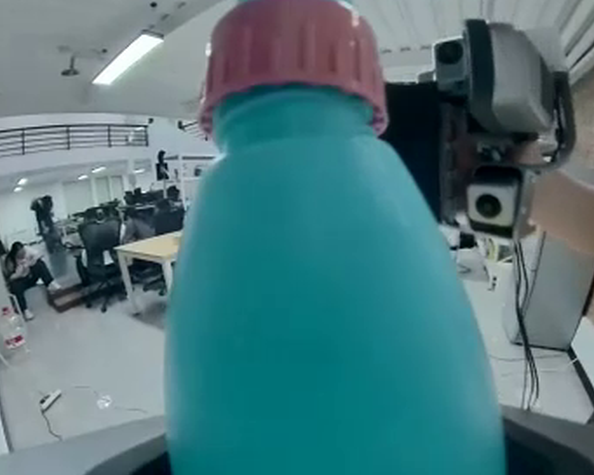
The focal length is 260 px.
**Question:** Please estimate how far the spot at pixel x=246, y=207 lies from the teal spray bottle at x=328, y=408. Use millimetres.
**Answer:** 50

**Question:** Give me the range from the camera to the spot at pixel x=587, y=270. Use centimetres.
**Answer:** 126

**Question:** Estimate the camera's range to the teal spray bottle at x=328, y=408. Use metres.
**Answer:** 0.05

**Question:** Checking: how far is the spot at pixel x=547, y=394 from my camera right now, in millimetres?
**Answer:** 1060

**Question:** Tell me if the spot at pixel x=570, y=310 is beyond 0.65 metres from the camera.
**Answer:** Yes

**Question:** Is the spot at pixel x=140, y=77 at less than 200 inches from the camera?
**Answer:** Yes

